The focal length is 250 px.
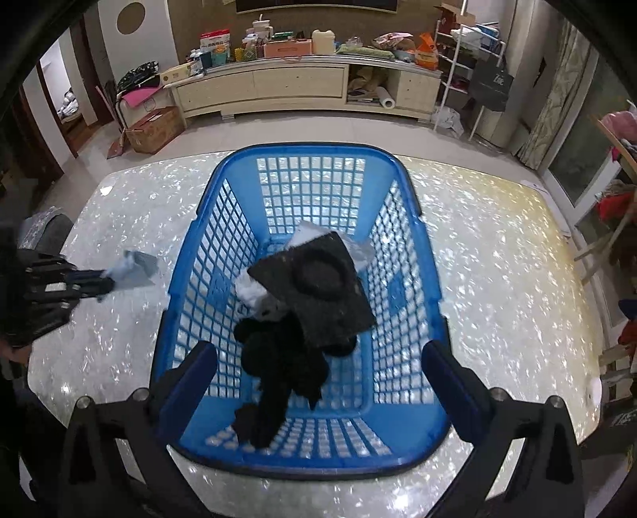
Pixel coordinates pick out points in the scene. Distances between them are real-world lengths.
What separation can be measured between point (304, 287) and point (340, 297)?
2.9 centimetres

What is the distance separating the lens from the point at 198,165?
42.2 centimetres

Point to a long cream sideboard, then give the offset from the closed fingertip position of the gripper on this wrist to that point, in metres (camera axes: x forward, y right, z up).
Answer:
(302,87), offset (1.044, -0.108, 1.139)

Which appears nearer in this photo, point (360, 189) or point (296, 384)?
point (296, 384)

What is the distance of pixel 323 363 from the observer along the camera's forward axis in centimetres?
15.1

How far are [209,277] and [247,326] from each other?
2.03 inches

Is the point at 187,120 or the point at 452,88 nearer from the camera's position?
the point at 452,88

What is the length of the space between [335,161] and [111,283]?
263 millimetres

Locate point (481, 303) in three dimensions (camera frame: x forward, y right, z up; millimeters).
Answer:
(280, 220, -45)

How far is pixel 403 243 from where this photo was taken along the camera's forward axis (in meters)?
0.200

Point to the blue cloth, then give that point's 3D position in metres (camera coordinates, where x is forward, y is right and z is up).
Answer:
[131, 271], at (0.193, -0.189, -0.001)

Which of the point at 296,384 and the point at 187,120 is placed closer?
the point at 296,384

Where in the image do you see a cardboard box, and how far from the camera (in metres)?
(155, 127), 1.096 metres

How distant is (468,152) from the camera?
48.16 inches

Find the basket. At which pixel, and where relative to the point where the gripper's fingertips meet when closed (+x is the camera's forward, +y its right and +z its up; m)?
(398,199), offset (0.079, 0.070, 0.102)

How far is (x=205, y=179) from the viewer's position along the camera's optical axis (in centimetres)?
39.9

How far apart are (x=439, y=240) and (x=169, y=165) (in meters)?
0.552

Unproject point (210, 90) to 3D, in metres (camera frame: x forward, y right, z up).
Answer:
(1.115, -0.693, 1.139)

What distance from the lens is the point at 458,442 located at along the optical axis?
19.5 centimetres

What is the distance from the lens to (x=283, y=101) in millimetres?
1252

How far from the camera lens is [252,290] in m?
0.217
